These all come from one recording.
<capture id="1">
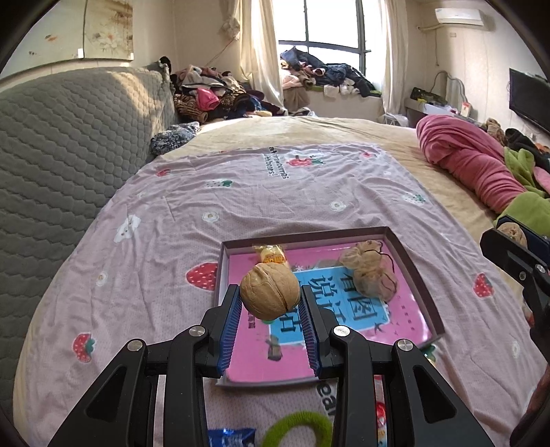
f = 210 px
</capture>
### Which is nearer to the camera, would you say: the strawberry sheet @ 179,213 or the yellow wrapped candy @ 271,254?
The yellow wrapped candy

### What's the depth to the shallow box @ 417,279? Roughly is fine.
27 centimeters

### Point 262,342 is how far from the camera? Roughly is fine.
25 centimeters

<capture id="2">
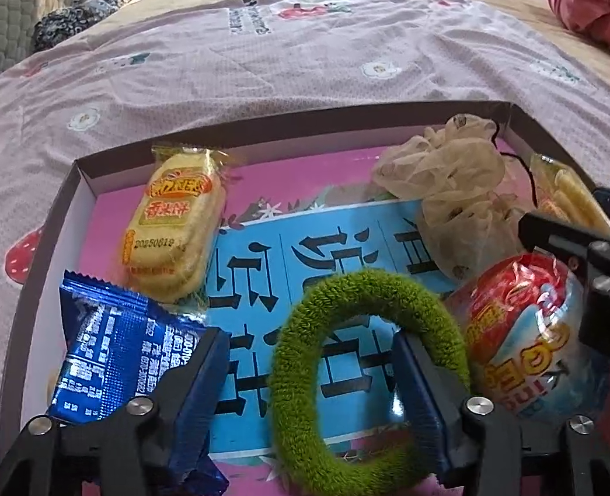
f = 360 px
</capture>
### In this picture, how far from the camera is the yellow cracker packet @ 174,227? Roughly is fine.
15 centimeters

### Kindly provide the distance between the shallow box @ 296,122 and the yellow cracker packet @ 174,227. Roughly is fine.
10 centimeters

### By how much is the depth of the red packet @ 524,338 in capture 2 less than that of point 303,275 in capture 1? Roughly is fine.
23 centimeters

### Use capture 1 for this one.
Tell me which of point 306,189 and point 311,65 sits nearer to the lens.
Point 306,189

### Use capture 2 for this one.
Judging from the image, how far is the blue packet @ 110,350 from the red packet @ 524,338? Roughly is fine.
13 centimeters

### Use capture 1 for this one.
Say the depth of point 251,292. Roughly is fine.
11 centimeters

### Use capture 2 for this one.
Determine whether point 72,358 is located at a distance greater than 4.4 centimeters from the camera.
Yep

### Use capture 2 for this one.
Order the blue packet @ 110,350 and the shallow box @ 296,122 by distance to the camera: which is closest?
The blue packet

